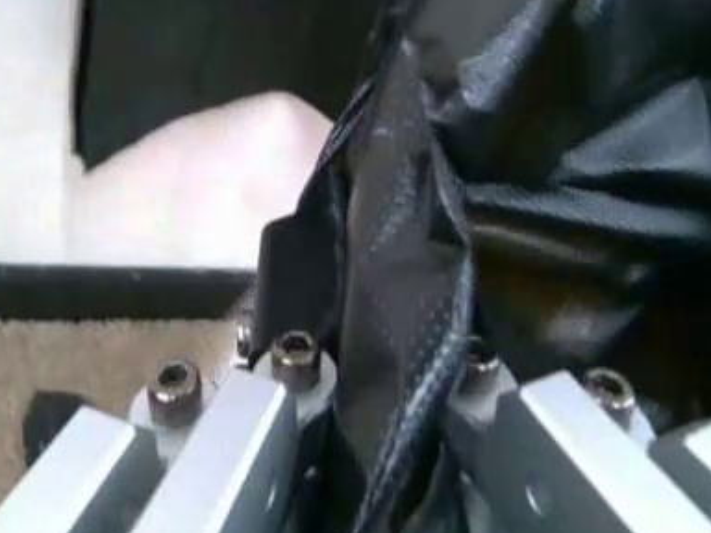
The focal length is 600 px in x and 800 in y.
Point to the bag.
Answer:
(580, 93)

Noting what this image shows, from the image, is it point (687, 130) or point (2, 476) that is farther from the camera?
point (2, 476)

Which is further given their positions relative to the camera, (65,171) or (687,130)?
(65,171)

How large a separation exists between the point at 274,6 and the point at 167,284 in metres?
0.25

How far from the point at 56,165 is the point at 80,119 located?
108 millimetres

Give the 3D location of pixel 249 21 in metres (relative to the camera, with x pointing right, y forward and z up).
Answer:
(-0.064, 0.351, 0.111)

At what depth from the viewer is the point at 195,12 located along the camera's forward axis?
1.060 ft

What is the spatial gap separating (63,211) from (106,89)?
0.508ft

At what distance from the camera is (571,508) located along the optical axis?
7.7cm

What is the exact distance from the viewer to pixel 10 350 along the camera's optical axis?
0.47 m

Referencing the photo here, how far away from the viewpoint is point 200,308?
557mm

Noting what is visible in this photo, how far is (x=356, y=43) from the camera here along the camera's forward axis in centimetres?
41.5

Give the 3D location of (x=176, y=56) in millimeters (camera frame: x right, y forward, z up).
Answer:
(-104, 336, 91)

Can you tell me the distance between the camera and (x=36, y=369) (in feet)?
1.55

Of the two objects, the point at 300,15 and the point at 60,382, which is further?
the point at 60,382

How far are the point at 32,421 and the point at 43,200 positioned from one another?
13.2 centimetres

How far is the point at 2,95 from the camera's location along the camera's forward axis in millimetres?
356

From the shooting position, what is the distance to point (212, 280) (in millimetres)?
547
